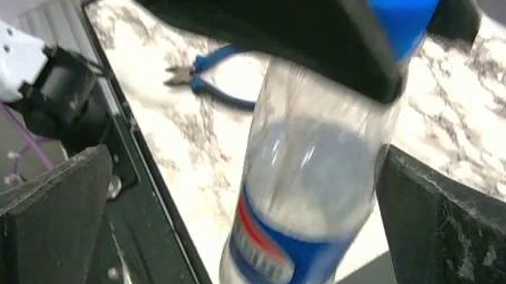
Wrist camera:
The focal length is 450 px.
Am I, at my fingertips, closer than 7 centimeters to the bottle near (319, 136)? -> yes
